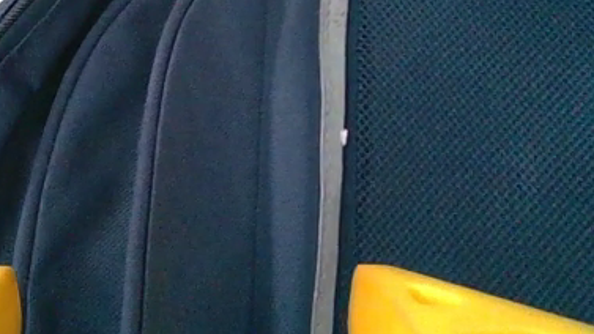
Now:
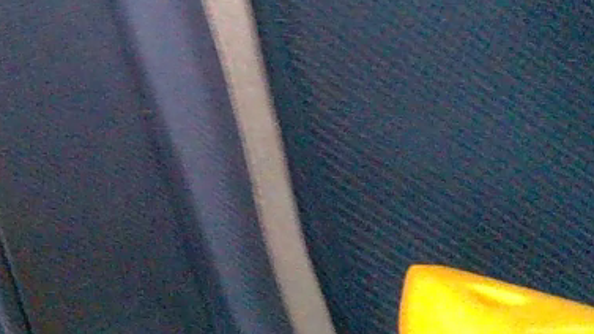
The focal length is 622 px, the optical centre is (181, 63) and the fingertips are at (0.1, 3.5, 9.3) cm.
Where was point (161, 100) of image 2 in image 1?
[274, 204]
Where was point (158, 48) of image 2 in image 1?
[283, 171]
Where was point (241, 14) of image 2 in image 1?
[337, 172]
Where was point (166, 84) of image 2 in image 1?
[280, 195]
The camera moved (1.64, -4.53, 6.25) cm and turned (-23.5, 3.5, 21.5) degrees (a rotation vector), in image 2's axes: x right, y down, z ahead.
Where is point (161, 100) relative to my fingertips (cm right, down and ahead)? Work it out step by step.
Match in image 1: (274, 204)
Lens distortion: small
Corrected for the turn = (274, 204) rotated by (23.5, -3.5, -21.5) degrees = (233, -86)
Shift in y = -86 − 100 = -186 px
Pixels from centre = -86 − 63 = -149 px
Depth = (focal length × move down − pixels from centre × move ahead) ÷ shift = (622 × (-4.53) − (-149) × 6.25) ÷ (-186) = (-2817.66 − (-931.25)) ÷ (-186) = -1886.41 ÷ (-186) = 10.1 cm
Right of the camera = (x − centre x) × depth ÷ focal length = (161 − 181) × 10.1 ÷ 622 = -0.3 cm
Down from the camera = (y − centre y) × depth ÷ focal length = (100 − 63) × 10.1 ÷ 622 = 0.6 cm
Offset = (right, down, depth) − fingertips = (-0.3, 0.6, 10.1) − (0.1, 3.5, 9.3) = (-0.4, -2.9, 0.8) cm
Would the fingertips close on that exact spot? no
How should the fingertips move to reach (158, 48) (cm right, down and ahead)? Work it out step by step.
Match in image 1: (283, 171)
Lens distortion: small
Corrected for the turn = (283, 171) rotated by (23.5, -3.5, -21.5) degrees = (231, -121)
Shift in y = -121 − 48 = -169 px
Pixels from centre = -121 − 63 = -184 px
Depth = (focal length × move down − pixels from centre × move ahead) ÷ shift = (622 × (-4.53) − (-184) × 6.25) ÷ (-169) = (-2817.66 − (-1150)) ÷ (-169) = -1667.66 ÷ (-169) = 9.9 cm
Right of the camera = (x − centre x) × depth ÷ focal length = (158 − 181) × 9.9 ÷ 622 = -0.4 cm
Down from the camera = (y − centre y) × depth ÷ focal length = (48 − 63) × 9.9 ÷ 622 = -0.2 cm
Offset = (right, down, depth) − fingertips = (-0.4, -0.2, 9.9) − (0.1, 3.5, 9.3) = (-0.5, -3.7, 0.6) cm
Would the fingertips close on that exact spot? no
